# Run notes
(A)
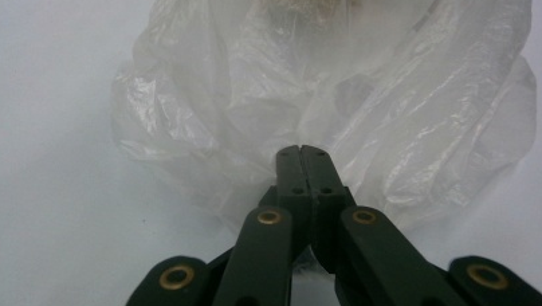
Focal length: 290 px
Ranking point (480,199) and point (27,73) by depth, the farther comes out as point (27,73).
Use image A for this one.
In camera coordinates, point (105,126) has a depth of 5 in.
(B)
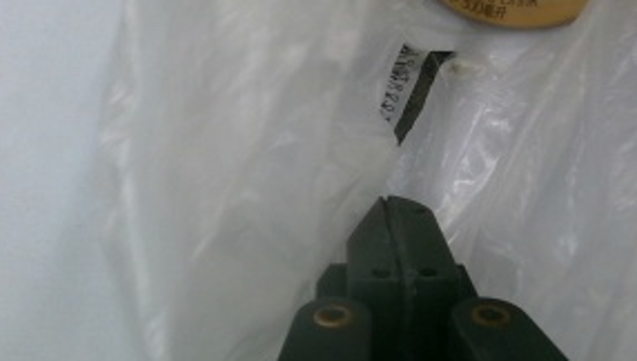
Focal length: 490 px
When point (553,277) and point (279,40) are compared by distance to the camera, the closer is point (553,277).
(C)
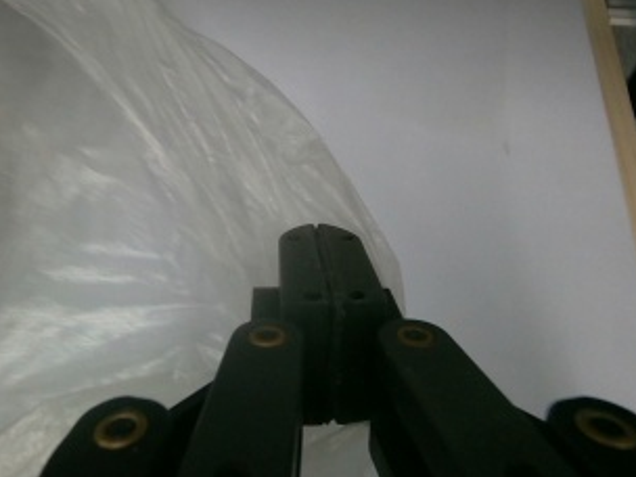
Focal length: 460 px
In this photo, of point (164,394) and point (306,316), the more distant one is point (164,394).
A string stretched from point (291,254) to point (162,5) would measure 5 in.
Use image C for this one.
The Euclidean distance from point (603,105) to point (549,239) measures 3 in.
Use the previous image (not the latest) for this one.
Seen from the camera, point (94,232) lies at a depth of 5 in.
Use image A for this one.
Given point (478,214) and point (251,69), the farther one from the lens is point (251,69).
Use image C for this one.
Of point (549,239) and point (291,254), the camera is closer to point (291,254).
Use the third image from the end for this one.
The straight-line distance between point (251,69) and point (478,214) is 4 in.
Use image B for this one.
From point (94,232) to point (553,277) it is 5 in.
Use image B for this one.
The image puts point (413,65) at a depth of 5 in.
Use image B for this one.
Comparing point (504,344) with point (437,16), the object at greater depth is point (437,16).
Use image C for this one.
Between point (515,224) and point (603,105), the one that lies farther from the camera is point (603,105).
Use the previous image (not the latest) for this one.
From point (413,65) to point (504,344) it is 3 in.
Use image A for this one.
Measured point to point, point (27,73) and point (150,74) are 3 in apart.
